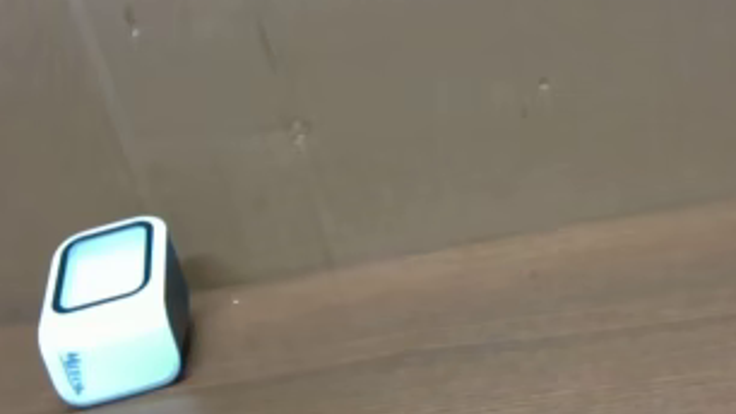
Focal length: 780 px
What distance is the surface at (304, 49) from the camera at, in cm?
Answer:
59.8 centimeters
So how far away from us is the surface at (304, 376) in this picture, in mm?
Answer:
504 millimeters
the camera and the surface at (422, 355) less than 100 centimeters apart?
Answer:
yes
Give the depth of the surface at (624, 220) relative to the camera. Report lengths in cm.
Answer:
59.9 centimeters
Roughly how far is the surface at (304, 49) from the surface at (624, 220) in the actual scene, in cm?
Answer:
27.7 centimeters
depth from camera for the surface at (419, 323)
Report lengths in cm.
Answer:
53.0 centimeters
